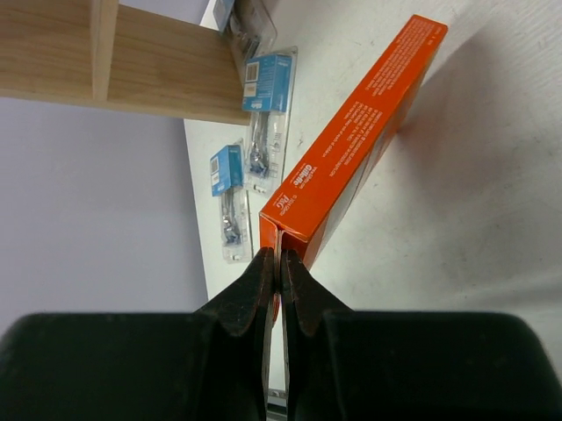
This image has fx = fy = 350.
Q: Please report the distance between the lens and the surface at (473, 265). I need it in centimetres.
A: 24.0 cm from the camera.
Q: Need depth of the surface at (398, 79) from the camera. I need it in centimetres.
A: That's 18.5 cm.
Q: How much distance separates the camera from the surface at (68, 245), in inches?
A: 25.4 in from the camera.
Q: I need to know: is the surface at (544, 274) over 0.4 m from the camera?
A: No
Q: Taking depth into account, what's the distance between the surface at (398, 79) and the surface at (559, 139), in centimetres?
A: My estimate is 10.3 cm.
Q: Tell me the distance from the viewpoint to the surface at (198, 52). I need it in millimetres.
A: The depth is 541 mm.
